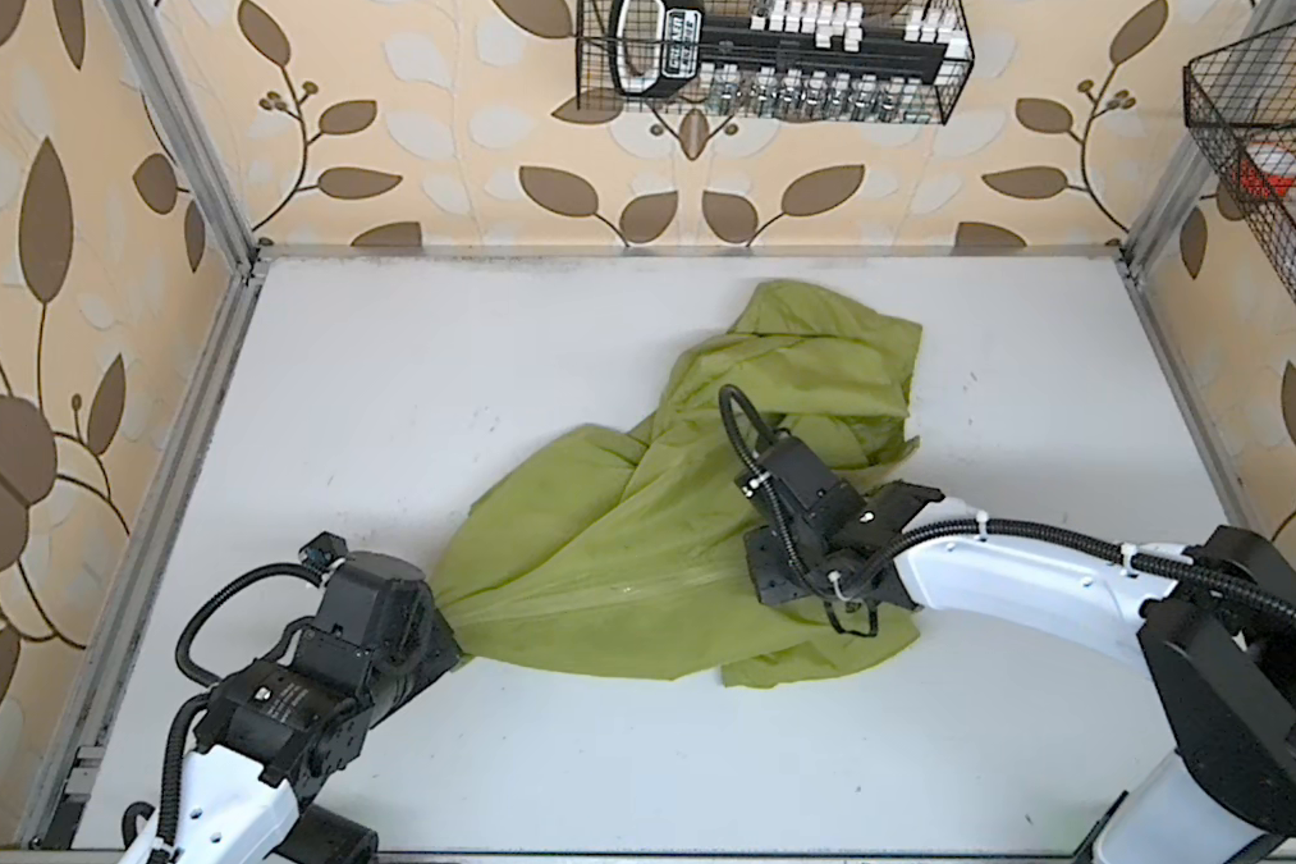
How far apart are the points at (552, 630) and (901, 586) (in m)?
0.360
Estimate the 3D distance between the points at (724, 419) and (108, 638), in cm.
68.8
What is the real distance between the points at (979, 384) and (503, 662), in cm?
62.7
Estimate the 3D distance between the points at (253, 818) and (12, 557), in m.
0.478
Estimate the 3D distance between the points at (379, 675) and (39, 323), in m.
0.500
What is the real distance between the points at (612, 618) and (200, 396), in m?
0.608
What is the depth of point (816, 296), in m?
1.123
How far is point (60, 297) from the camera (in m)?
0.896
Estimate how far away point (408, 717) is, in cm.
74.7
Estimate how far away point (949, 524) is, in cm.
62.5
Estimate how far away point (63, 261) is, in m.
0.909
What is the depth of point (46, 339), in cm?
87.3
